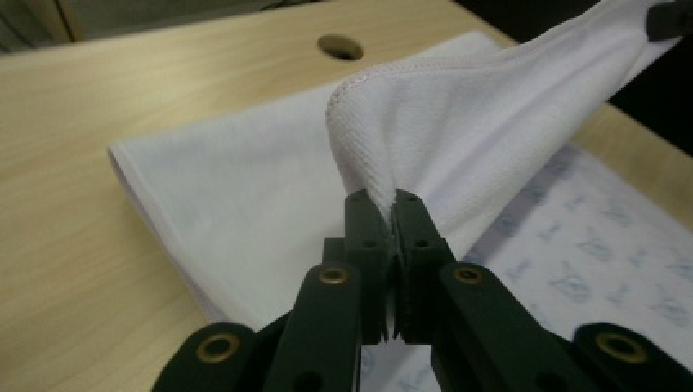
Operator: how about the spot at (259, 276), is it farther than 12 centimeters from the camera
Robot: Yes
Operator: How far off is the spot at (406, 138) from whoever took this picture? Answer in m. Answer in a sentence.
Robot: The depth of the spot at (406, 138) is 0.145 meters.
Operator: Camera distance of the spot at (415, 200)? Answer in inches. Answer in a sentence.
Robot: The range from the camera to the spot at (415, 200) is 4.0 inches.
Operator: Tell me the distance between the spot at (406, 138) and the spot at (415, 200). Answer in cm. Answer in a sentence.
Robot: Taking depth into account, the spot at (406, 138) and the spot at (415, 200) are 5.2 centimeters apart.
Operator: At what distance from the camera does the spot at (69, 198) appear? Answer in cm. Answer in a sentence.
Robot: Relative to the camera, the spot at (69, 198) sits at a depth of 20.4 centimeters.
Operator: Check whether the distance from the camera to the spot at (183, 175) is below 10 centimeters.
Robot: No
